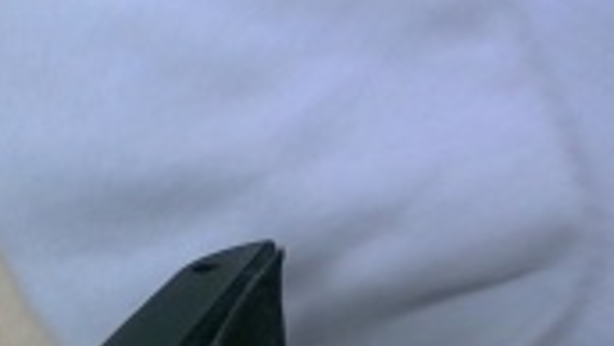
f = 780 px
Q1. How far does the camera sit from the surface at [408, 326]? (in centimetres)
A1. 12.8 centimeters

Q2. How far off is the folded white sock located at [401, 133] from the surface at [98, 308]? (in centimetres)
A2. 5.7 centimeters

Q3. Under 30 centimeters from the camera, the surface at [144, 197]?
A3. yes

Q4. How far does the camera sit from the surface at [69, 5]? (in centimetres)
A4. 14.1 centimeters

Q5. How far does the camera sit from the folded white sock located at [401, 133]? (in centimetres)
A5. 13.0 centimeters

